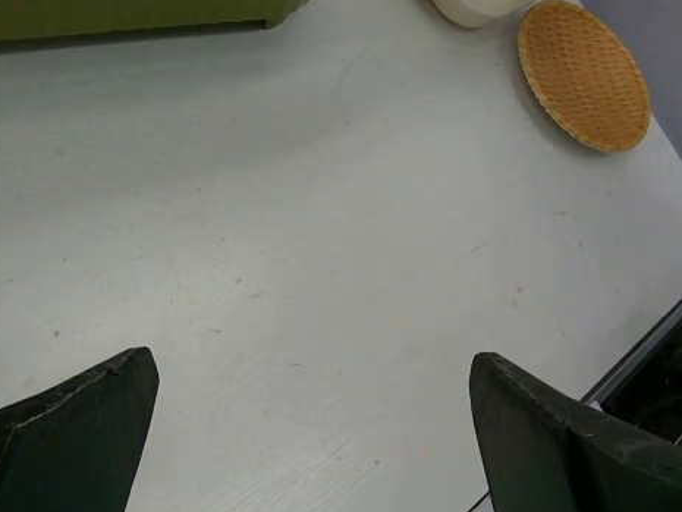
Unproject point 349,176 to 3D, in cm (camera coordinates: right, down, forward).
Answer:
(0.7, -6.1, 45.7)

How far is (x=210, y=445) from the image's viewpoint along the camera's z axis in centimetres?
34.1

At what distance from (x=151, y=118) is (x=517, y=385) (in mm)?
351

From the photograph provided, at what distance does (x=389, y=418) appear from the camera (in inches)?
15.73

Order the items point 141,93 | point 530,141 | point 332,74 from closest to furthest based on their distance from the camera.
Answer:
point 141,93 < point 332,74 < point 530,141

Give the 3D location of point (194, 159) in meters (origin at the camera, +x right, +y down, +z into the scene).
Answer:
(-0.102, -0.067, 0.403)

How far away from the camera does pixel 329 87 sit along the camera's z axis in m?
0.48

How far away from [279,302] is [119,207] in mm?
120

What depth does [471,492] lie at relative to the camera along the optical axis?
0.41 m

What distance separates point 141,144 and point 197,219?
0.205ft

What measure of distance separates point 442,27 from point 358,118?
157 mm

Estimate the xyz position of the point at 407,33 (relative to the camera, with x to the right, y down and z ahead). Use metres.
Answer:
(0.060, -0.203, 0.541)

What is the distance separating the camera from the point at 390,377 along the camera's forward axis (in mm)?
411

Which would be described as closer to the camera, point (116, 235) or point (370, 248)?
point (116, 235)

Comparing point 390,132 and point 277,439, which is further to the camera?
point 390,132

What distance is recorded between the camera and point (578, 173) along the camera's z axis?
58.2 cm

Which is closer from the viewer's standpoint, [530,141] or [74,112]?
[74,112]

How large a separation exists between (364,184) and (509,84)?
220 millimetres

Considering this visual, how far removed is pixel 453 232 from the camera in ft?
1.59

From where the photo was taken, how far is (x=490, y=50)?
58.5 cm

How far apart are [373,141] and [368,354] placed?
177mm

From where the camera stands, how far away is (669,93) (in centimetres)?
70.7

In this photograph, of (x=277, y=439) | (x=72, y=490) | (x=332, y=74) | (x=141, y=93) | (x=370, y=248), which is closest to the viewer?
(x=72, y=490)
